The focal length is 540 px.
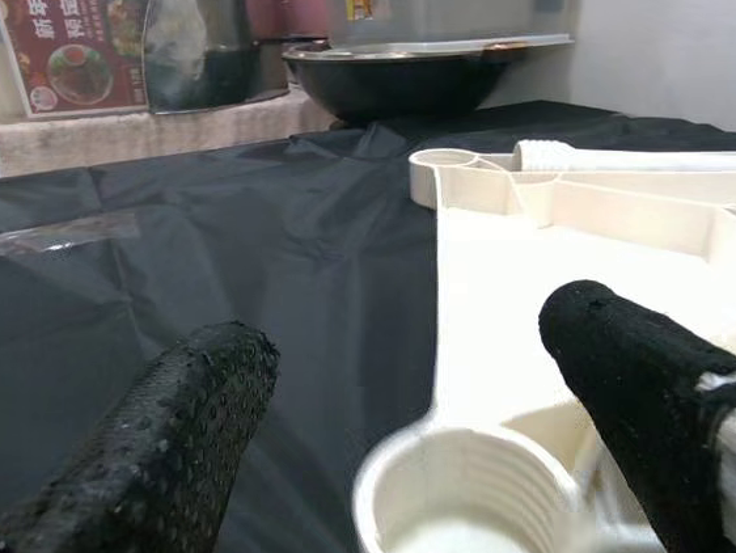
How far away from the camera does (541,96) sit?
0.822m

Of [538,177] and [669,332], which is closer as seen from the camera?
[669,332]

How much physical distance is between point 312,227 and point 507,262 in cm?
14.4

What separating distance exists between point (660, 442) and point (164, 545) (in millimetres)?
64

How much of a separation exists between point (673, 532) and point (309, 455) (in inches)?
5.36

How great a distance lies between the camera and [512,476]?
0.419 feet

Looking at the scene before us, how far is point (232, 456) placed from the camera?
0.269 feet

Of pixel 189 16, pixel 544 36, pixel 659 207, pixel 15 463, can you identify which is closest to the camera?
pixel 15 463

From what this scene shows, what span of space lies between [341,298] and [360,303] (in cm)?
1.2

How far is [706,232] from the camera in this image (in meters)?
0.294

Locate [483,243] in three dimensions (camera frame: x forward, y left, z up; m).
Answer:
(0.328, -0.073, 0.021)

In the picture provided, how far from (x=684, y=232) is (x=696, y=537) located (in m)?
0.285

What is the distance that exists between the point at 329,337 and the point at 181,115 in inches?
29.48

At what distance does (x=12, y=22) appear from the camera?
2.558 ft

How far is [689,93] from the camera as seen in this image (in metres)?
0.636

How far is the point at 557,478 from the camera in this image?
0.117m

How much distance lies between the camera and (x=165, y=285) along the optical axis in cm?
30.7

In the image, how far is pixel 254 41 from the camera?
3.146 ft

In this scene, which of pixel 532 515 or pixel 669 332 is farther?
pixel 532 515

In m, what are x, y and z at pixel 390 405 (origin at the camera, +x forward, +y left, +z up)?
(0.208, -0.009, -0.051)

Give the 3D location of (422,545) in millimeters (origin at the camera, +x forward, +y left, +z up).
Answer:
(134, -14, -69)

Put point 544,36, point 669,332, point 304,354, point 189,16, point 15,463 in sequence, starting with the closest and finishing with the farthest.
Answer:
1. point 669,332
2. point 15,463
3. point 304,354
4. point 544,36
5. point 189,16

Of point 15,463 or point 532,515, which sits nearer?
point 532,515
